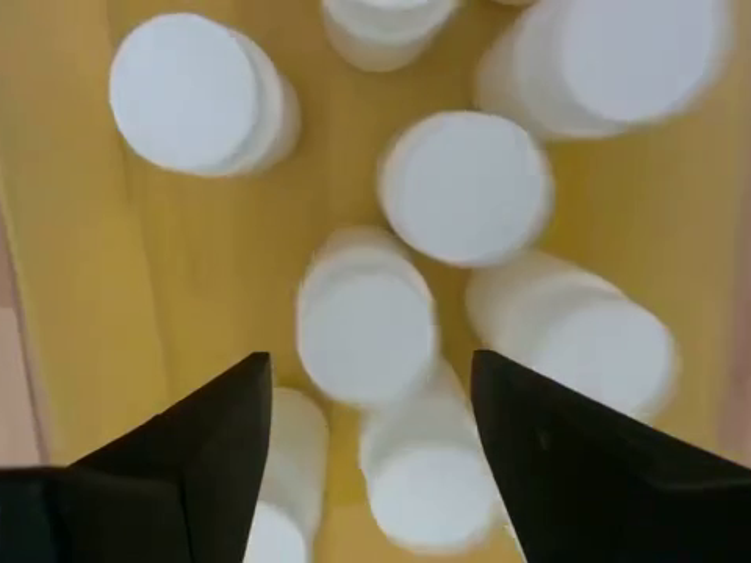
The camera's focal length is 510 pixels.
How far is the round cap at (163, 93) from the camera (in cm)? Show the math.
Real size ~ 3.5 cm
Edges: (110, 93), (257, 93)
Size in pixels = 257 - 110 = 147 px
Distance from the camera = focal length * real size / size in pixels = 510 * 3.5 / 147 = 12.1 cm
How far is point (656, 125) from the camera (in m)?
0.180
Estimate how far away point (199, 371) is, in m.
0.212
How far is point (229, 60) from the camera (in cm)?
11.6
